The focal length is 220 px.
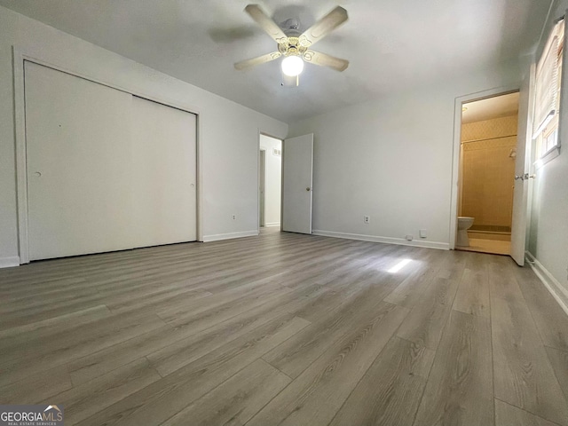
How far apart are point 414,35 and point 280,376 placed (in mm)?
3162

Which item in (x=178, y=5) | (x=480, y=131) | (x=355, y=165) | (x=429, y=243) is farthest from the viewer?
(x=480, y=131)

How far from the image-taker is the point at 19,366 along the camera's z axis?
2.77 feet

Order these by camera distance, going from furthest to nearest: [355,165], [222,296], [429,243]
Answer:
[355,165], [429,243], [222,296]

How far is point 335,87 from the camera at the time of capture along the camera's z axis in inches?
134

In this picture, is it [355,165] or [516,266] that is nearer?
[516,266]

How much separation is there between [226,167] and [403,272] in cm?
323

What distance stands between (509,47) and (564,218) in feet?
7.18

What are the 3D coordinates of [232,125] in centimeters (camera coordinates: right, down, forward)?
(-94, -162, 410)

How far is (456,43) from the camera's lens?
2.40 metres

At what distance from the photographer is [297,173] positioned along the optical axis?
4828mm

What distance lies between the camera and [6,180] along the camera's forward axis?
2.16 meters

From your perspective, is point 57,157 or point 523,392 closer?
point 523,392

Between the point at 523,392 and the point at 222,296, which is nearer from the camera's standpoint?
the point at 523,392

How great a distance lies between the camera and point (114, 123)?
2797mm

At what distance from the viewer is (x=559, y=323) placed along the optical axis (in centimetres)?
120

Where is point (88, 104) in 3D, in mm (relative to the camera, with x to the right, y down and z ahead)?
(-2299, -1277, 2600)

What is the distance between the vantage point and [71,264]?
2.24 meters

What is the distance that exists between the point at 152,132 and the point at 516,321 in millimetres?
4141

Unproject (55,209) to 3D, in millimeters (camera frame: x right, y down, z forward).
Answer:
(-2517, -44, 2438)

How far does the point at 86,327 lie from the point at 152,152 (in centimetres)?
269

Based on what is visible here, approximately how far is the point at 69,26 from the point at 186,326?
129 inches

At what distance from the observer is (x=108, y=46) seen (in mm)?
2611
